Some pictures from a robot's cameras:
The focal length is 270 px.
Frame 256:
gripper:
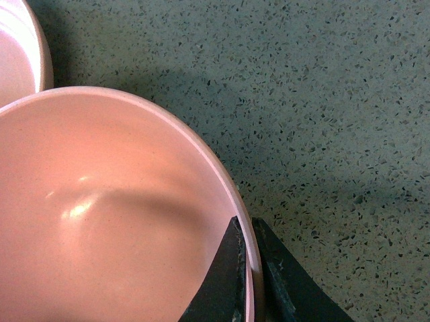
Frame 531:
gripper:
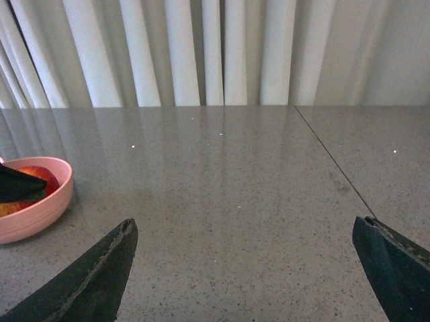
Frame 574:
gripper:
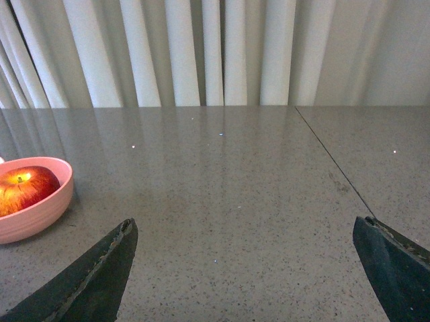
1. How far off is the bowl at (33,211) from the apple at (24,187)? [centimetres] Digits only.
4.3
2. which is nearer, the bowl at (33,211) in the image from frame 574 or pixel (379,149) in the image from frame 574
bowl at (33,211) in the image from frame 574
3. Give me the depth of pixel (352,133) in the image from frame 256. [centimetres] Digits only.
14.1
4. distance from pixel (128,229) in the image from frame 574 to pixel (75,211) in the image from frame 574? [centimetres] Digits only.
31.2
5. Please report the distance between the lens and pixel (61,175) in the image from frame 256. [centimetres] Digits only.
13.3
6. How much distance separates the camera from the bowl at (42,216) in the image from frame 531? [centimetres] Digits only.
30.1
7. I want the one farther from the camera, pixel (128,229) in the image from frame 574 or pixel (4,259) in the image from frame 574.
pixel (4,259) in the image from frame 574
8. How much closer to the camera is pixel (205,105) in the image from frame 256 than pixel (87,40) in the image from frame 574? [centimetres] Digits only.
46.8
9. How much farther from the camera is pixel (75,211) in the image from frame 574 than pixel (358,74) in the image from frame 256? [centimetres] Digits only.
21.4
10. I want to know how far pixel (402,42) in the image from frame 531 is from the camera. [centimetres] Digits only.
64.7
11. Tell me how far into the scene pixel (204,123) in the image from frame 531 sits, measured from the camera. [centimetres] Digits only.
61.8
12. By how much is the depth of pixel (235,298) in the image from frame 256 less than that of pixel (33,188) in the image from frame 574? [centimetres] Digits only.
25.0
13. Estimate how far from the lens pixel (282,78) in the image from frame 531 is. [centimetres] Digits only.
67.3
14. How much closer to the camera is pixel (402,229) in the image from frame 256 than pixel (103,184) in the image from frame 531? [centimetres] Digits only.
28.1
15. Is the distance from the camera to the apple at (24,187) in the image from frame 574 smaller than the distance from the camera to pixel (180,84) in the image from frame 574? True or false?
true
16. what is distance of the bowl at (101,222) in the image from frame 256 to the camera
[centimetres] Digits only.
13.8
